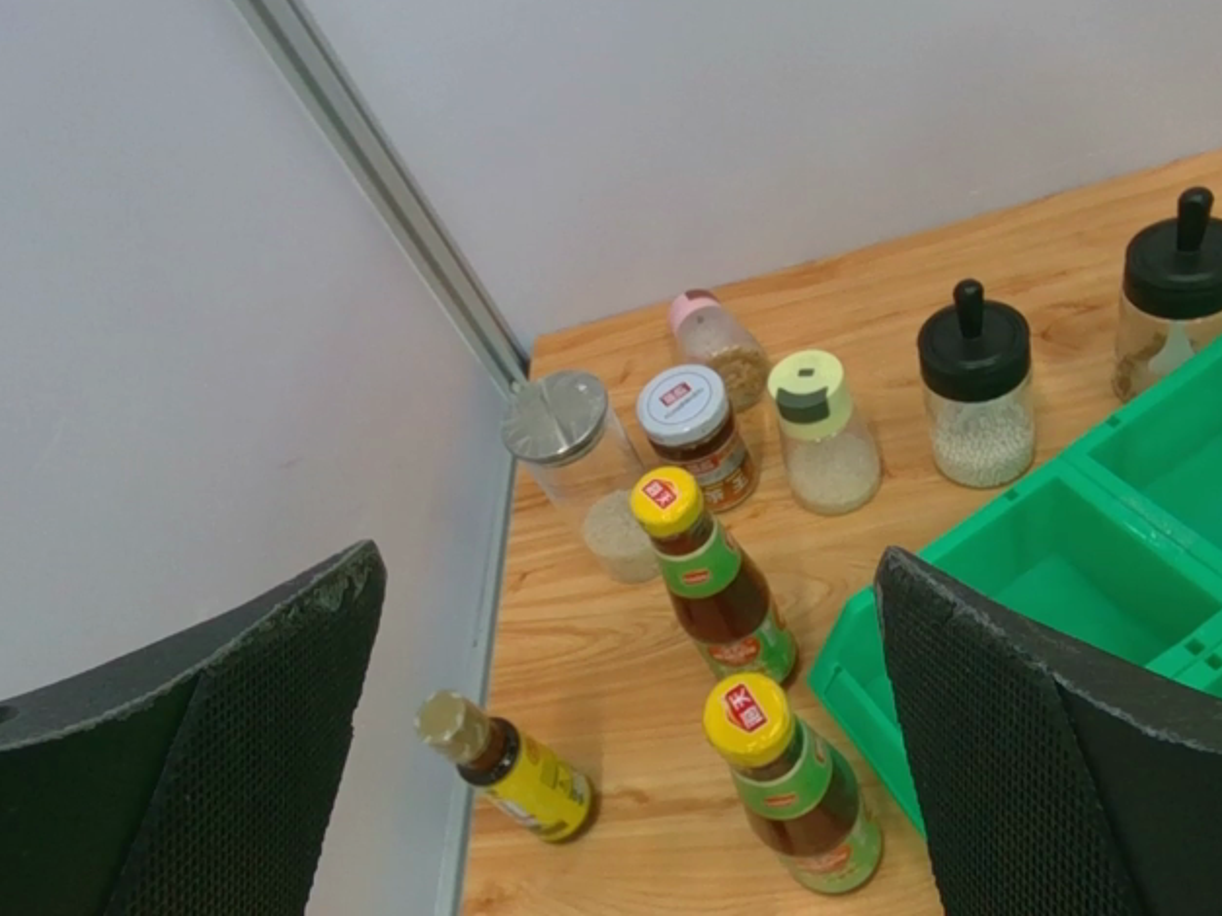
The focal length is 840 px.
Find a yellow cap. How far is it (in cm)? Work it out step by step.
Pixel: (749, 722)
Edge pixels: (731, 675), (765, 764)
Size in the image = √((765 − 731)² + (764 − 675)²) = 95 px
Actual size ≈ 3.4 cm
Depth = focal length × actual size ÷ size in the image = 840 × 3.4 ÷ 95 = 30.1 cm
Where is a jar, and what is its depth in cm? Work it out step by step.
Pixel: (1187, 252)
Edge pixels: (1127, 253), (1208, 343)
Size in the image = √((1208 − 1127)² + (343 − 253)²) = 121 px
Actual size ≈ 6.8 cm
Depth = focal length × actual size ÷ size in the image = 840 × 6.8 ÷ 121 = 47.2 cm
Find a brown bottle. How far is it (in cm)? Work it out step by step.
Pixel: (737, 632)
Edge pixels: (671, 599), (749, 560)
Size in the image = √((749 − 671)² + (599 − 560)²) = 87 px
Actual size ≈ 4.4 cm
Depth = focal length × actual size ÷ size in the image = 840 × 4.4 ÷ 87 = 42.5 cm
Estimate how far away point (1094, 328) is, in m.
0.59
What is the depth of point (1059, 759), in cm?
8.5
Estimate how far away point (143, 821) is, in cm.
7.6
